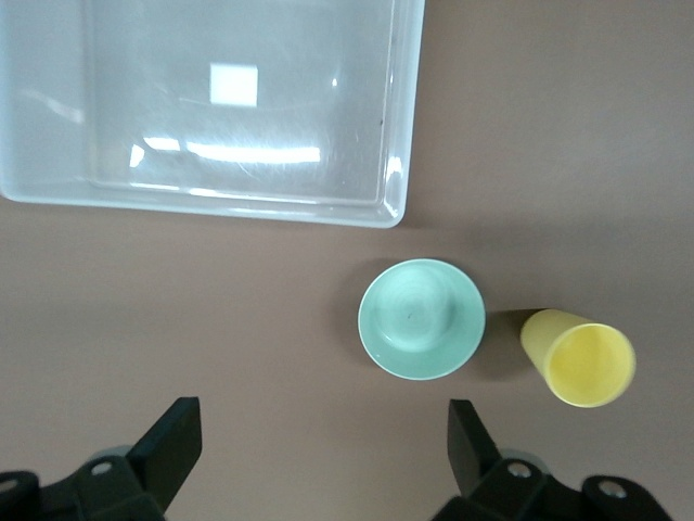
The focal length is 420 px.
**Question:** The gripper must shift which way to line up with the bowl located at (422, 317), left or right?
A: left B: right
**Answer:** B: right

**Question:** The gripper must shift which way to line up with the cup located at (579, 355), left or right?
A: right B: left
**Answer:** A: right

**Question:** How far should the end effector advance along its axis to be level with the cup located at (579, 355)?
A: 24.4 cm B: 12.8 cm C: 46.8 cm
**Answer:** A: 24.4 cm

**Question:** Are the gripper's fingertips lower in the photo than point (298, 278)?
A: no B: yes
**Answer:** B: yes

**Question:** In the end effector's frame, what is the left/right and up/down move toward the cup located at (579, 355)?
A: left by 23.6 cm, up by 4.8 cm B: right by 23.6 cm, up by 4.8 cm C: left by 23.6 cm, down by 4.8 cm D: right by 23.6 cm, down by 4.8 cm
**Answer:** D: right by 23.6 cm, down by 4.8 cm

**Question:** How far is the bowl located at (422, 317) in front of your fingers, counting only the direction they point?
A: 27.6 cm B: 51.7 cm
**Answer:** A: 27.6 cm

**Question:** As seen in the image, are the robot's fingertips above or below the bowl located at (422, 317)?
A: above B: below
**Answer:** B: below

